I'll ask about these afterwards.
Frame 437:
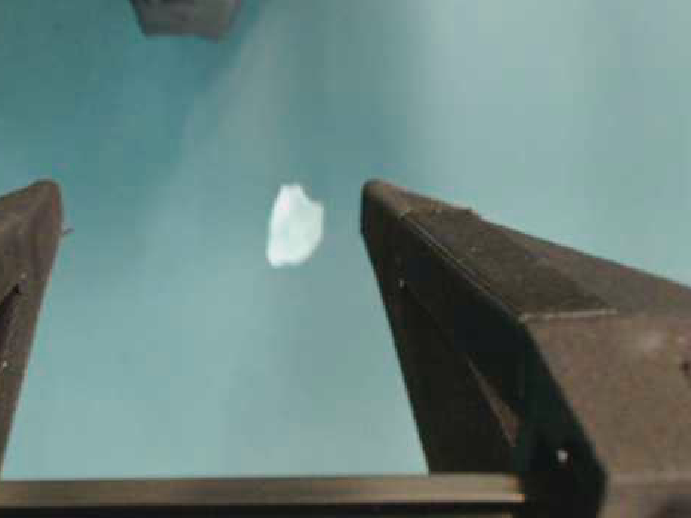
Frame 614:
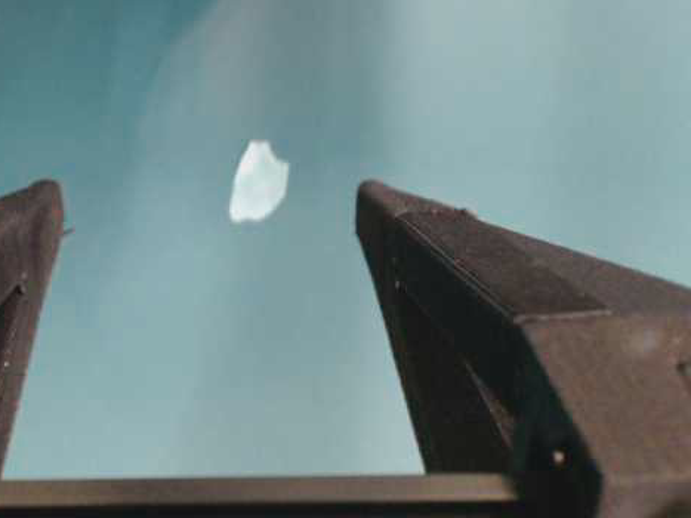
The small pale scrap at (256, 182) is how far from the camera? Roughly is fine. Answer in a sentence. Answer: The range from the camera to the small pale scrap at (256, 182) is 8 in.
